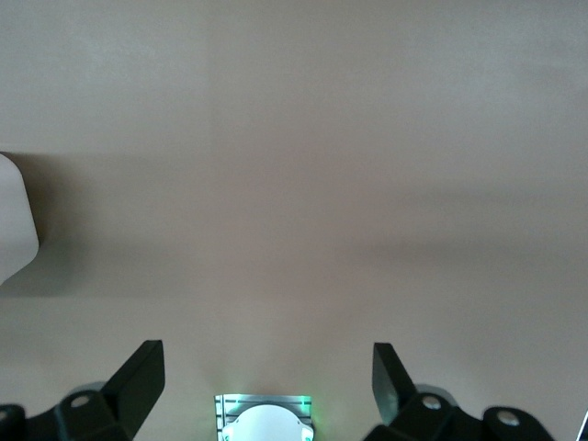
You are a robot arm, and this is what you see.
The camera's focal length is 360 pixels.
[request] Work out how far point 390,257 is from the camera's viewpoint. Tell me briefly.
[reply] The z-distance from the camera to point 390,257 is 0.616 metres.
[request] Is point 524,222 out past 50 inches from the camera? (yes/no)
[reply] no
